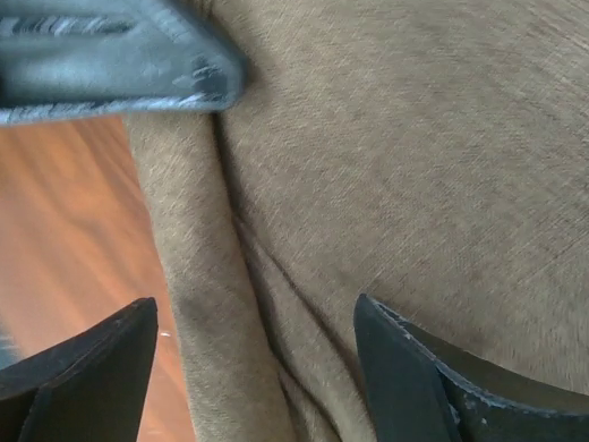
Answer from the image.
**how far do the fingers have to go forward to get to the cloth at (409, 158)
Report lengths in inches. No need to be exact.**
1 in

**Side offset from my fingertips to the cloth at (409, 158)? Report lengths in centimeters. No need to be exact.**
right: 5 cm

